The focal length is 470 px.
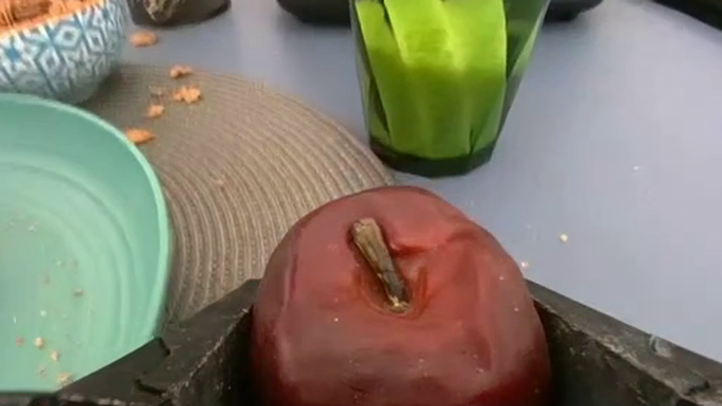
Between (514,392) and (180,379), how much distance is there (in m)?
0.050

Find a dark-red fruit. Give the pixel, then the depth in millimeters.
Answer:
(397, 331), 75 millimeters

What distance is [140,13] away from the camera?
1.157 ft

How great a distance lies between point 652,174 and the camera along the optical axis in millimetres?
213

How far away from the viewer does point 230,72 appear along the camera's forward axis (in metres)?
0.291

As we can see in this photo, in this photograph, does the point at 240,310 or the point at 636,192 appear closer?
the point at 240,310

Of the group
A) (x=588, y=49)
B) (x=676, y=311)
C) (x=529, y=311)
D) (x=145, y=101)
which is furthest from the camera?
(x=588, y=49)

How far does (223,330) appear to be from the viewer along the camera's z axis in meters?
0.075

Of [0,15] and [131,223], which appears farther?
[0,15]

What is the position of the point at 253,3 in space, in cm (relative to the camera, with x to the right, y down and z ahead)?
(-9.0, -16.6, 38.7)

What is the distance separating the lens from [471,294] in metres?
0.080

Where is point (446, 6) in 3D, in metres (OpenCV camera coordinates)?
(0.029, -0.067, 0.161)

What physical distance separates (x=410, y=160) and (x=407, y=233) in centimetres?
12.5

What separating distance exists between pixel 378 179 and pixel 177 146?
106mm

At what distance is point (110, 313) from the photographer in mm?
149

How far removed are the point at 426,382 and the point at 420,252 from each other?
2.5 cm

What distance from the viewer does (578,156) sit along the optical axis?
22.6 cm

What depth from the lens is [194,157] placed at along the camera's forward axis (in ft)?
0.740
